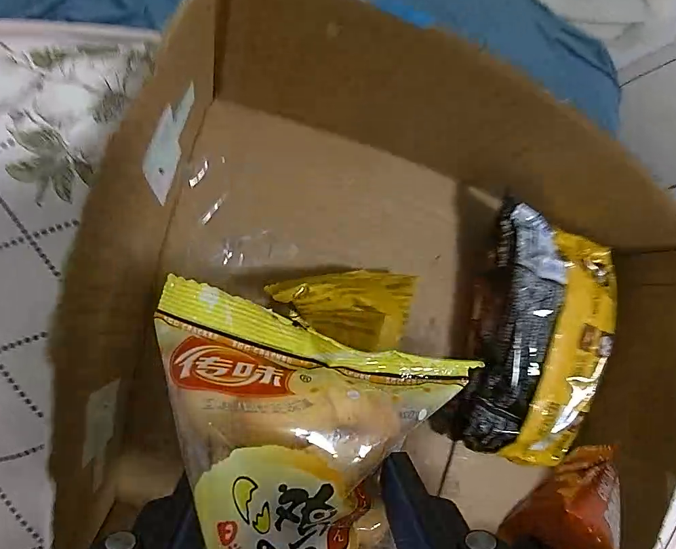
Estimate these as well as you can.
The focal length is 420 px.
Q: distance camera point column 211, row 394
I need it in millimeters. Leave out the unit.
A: 92
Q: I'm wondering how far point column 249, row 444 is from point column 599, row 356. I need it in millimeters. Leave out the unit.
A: 235
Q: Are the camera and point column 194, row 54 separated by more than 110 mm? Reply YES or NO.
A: YES
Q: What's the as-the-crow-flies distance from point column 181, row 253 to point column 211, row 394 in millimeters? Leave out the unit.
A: 126
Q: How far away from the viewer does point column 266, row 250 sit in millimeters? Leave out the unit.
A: 215
